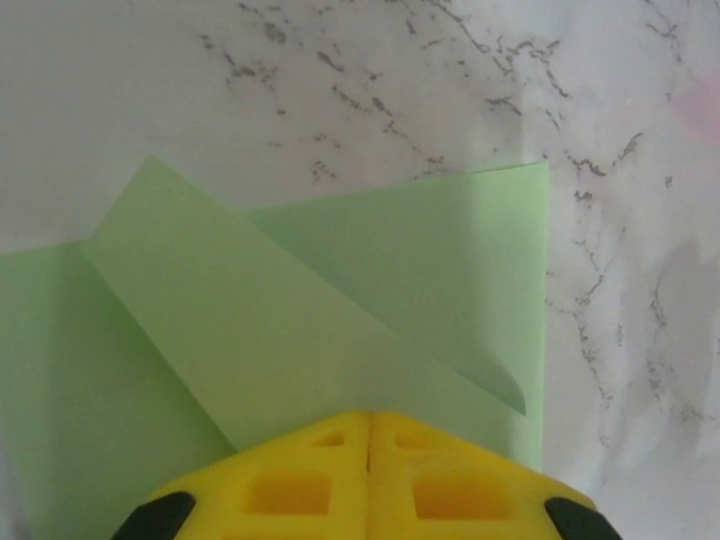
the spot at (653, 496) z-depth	17 centimeters
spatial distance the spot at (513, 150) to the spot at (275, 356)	6 centimeters
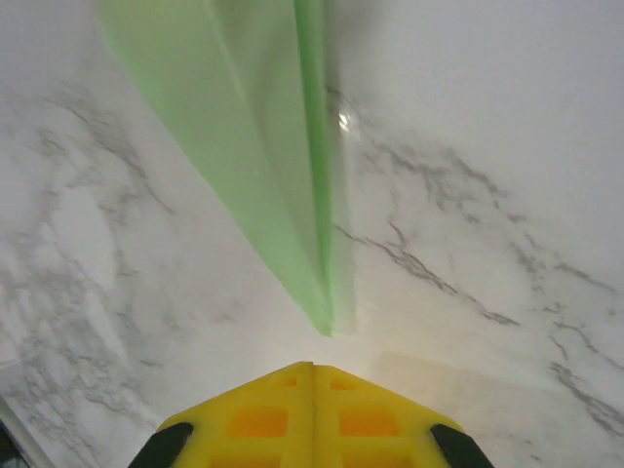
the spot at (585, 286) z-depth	7 centimeters
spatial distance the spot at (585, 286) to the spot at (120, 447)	22 centimeters
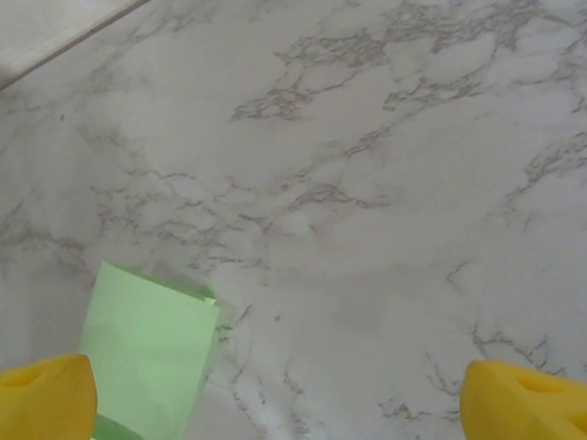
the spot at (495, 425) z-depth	8 centimeters
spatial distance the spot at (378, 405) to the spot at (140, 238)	21 centimeters
